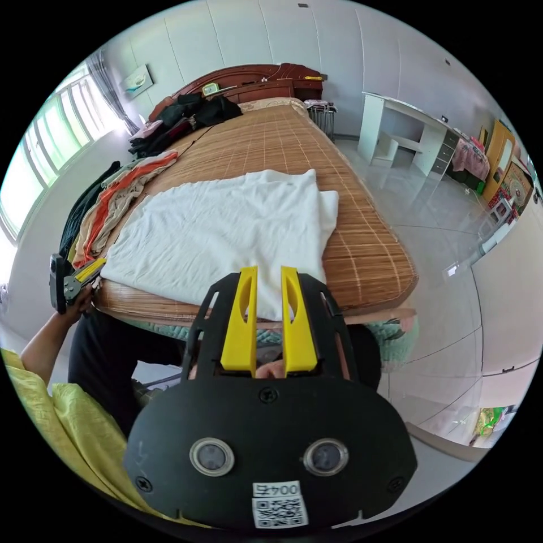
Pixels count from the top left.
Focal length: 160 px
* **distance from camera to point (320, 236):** 8.3 in
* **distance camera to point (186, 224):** 13.2 in
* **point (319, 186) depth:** 13.4 in
